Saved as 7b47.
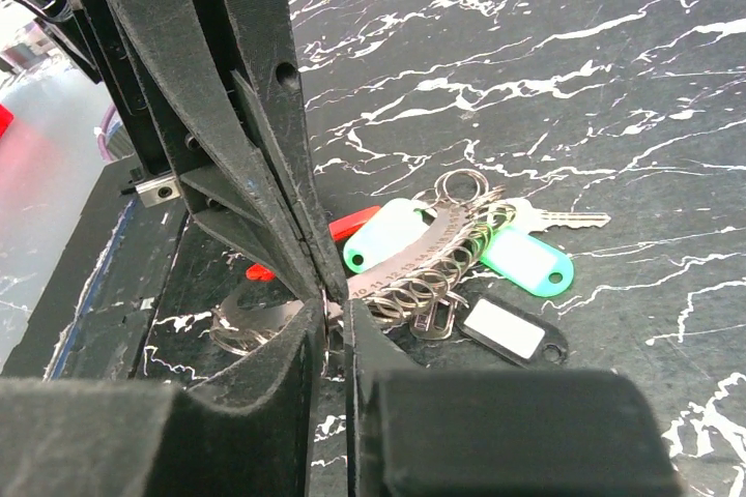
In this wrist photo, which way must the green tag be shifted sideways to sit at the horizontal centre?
left
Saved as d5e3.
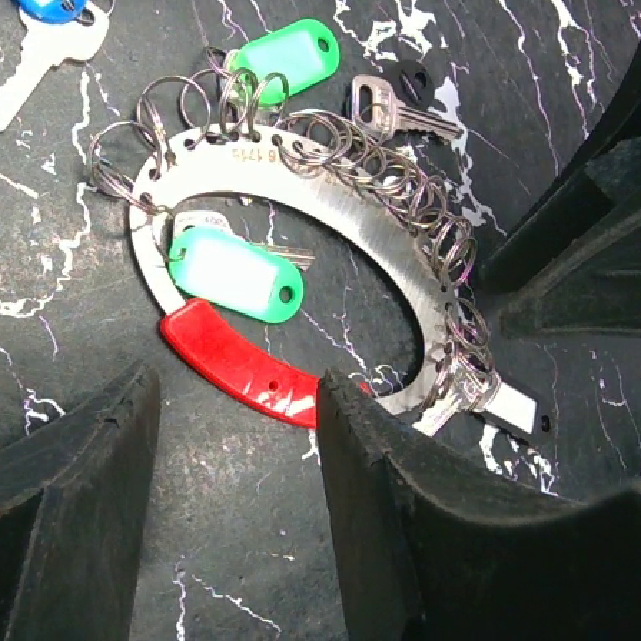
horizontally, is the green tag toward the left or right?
left
